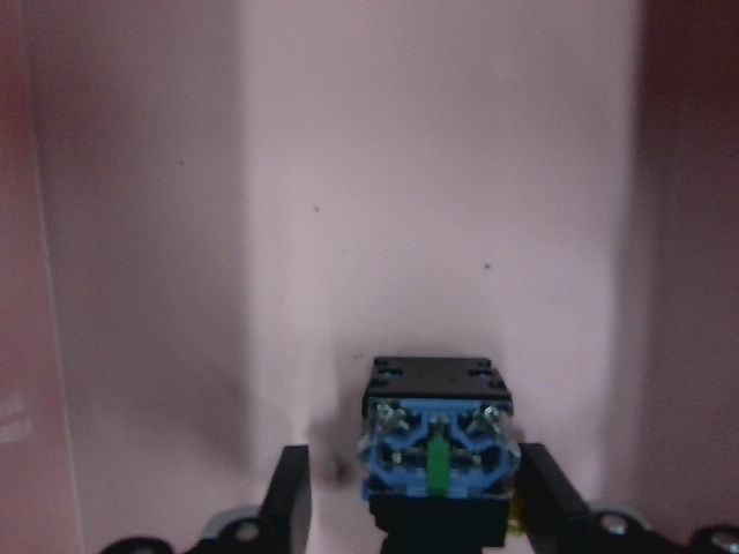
<question>how far apart the point at (14, 501) and the point at (188, 390)
Options: 0.05 metres | 0.25 metres | 0.09 metres | 0.15 metres</question>
<answer>0.05 metres</answer>
<question>Does the point at (45, 405) sit beyond the 0.28 metres mark from the camera?
Options: Yes | No</question>
<answer>No</answer>
<question>How far back from the lens is the point at (119, 386)?
Options: 0.15 metres | 0.09 metres</question>
<answer>0.15 metres</answer>
<question>please estimate depth for the point at (75, 125)
Options: 0.27 metres | 0.14 metres</question>
<answer>0.14 metres</answer>
<question>What is the distance between the camera and the point at (188, 390)?
Options: 1.41 metres | 0.67 metres | 0.32 metres | 0.15 metres</question>
<answer>0.15 metres</answer>
<question>If I'm looking through this camera, how far away is the point at (539, 172)?
Options: 0.14 metres | 0.59 metres | 0.28 metres</question>
<answer>0.14 metres</answer>
<question>How far from the point at (119, 386) is the point at (75, 125)?
Options: 0.07 metres | 0.03 metres</question>
<answer>0.07 metres</answer>
